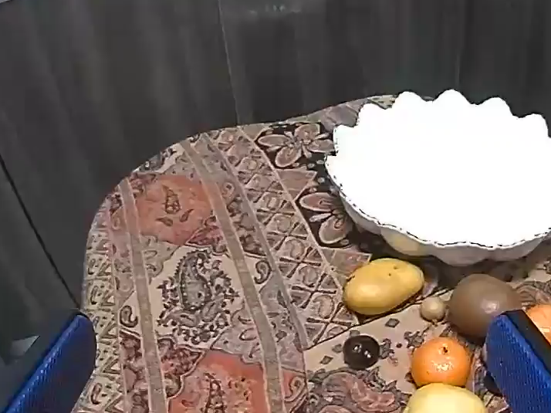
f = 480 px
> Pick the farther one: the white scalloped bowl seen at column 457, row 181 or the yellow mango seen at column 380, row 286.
white scalloped bowl
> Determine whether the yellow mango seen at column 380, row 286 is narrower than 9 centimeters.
yes
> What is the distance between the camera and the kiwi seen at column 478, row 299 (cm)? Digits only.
35.8
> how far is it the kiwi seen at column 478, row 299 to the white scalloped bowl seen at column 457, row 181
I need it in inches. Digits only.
8.6
